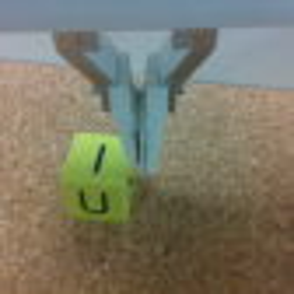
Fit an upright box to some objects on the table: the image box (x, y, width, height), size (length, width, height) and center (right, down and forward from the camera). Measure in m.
1. yellow cube: [60, 133, 76, 87]; [0.047, 0.036, 0.035]; [-0.031, 0.018, 0.211] m

